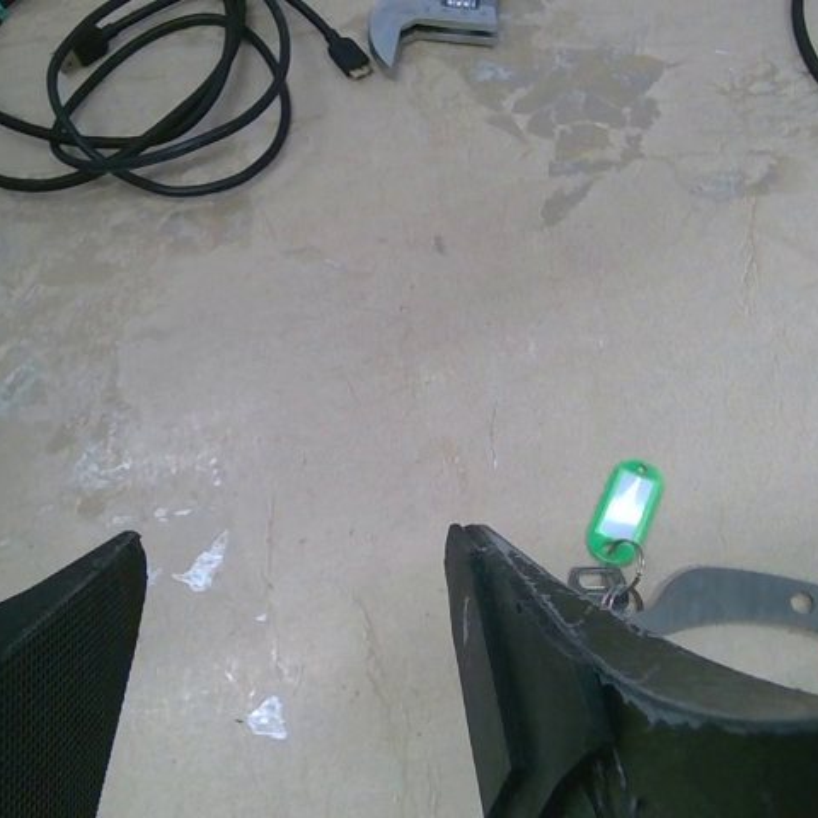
What's the camera's distance to the green tag? Reply in plain English.
Answer:
31.9 cm, roughly.
Sideways, where's the green tag compared to the fingertips? Reply in plain English.
Answer:
Looks like 13.4 cm to the right.
